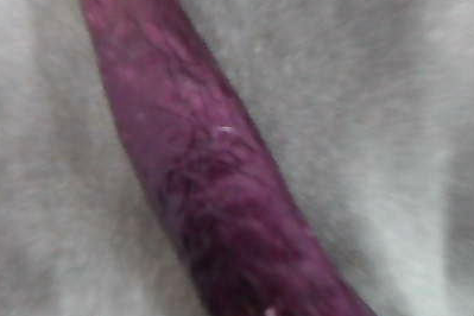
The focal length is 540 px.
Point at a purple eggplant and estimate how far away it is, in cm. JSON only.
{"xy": [254, 240], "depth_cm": 12.3}
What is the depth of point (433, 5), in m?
0.156
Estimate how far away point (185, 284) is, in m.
0.156
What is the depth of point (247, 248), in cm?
12.3
